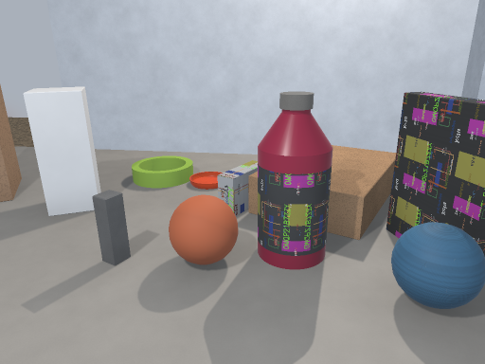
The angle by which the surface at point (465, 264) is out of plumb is 31°.
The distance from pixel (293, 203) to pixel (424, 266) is 113 mm.
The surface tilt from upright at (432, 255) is 39°.
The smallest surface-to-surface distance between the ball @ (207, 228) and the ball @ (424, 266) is 136 mm.
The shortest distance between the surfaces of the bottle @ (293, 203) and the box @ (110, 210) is 129 mm.
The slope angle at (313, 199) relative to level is 90°.
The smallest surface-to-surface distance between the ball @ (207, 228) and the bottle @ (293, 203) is 21 mm.
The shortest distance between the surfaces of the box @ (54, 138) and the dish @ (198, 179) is 130 mm.
